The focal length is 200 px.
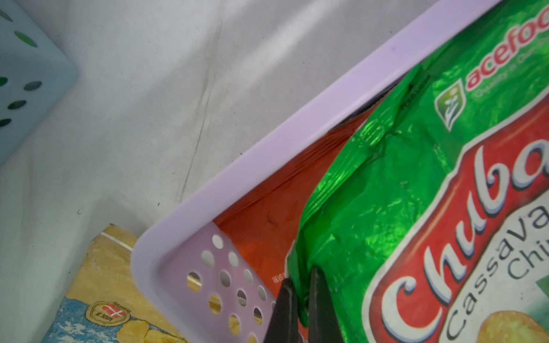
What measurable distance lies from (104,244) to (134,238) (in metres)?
0.015

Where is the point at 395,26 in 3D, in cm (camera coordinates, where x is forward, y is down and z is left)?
(12.5, -8.8, -7.7)

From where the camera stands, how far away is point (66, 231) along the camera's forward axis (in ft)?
0.541

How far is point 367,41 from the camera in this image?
12.7 cm

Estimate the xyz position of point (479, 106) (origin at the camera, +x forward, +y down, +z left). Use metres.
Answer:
(0.084, -0.027, -0.091)

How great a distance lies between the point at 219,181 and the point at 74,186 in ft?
0.467

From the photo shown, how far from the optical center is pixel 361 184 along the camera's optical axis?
89mm

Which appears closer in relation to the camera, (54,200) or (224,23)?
(224,23)

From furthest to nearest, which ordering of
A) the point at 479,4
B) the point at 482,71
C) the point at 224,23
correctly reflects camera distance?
the point at 224,23 > the point at 482,71 > the point at 479,4

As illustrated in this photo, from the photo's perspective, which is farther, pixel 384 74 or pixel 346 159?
pixel 346 159

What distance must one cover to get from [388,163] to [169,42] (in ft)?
0.469

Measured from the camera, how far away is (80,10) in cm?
13.0

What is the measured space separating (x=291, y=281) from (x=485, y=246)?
0.108 m

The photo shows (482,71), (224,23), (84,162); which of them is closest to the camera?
(482,71)

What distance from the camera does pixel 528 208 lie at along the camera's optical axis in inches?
4.03

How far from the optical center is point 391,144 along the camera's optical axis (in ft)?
0.284

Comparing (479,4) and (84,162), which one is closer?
(479,4)

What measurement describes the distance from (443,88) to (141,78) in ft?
0.549

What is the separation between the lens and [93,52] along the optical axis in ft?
0.443

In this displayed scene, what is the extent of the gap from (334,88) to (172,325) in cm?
19.5

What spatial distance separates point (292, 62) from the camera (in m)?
0.132

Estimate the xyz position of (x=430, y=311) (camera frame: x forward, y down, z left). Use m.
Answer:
(0.096, 0.065, -0.077)

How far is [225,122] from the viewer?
0.468 feet
